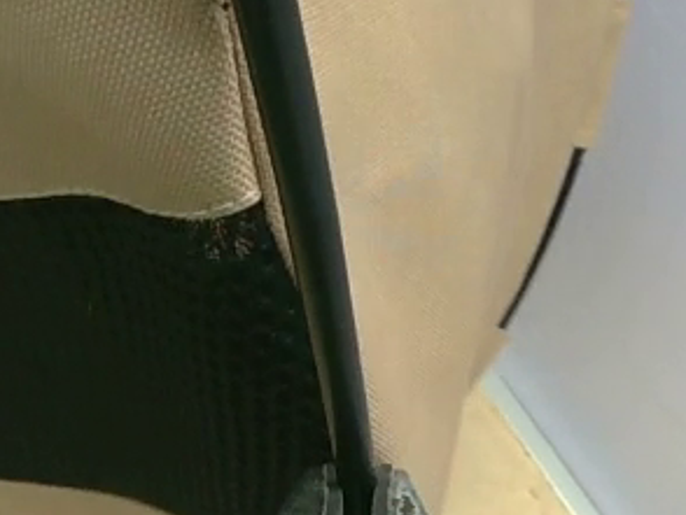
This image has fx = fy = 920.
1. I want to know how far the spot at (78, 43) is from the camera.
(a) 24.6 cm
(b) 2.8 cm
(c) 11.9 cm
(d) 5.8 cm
(c)
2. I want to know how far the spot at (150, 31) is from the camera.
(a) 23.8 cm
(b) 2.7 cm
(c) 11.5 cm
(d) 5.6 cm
(c)
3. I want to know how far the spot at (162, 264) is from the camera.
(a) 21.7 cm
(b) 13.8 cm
(b)
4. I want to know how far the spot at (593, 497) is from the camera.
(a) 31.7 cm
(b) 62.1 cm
(b)
